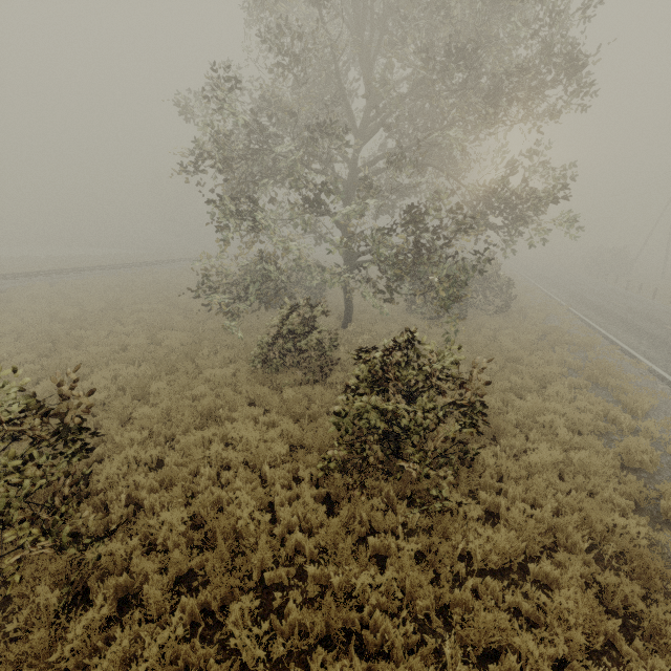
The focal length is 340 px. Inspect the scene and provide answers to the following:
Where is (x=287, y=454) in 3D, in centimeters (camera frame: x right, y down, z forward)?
(-109, 271, 765)

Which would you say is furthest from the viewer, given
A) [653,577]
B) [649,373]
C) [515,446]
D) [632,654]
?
[649,373]

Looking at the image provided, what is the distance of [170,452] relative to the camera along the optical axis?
7.25m

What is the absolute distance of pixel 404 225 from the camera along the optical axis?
10.4m

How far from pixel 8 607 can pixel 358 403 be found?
5.52 metres

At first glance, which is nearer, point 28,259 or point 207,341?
point 207,341

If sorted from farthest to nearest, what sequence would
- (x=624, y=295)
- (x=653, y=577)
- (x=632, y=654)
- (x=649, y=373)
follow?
(x=624, y=295)
(x=649, y=373)
(x=653, y=577)
(x=632, y=654)

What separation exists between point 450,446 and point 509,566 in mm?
2236

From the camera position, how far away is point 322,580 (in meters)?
4.99

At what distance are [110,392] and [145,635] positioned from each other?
295 inches

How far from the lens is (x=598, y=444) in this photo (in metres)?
7.99

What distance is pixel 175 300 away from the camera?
772 inches

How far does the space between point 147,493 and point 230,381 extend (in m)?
4.34

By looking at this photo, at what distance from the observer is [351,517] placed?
5957 millimetres

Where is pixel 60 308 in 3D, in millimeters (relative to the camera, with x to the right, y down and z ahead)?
(-13676, -1329, 16672)

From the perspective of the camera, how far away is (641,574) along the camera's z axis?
5.14 m

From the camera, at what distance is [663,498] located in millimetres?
6211

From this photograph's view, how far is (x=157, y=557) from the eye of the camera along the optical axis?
209 inches

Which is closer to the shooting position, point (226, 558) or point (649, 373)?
point (226, 558)

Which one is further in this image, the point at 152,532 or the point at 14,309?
the point at 14,309

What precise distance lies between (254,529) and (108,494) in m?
2.78
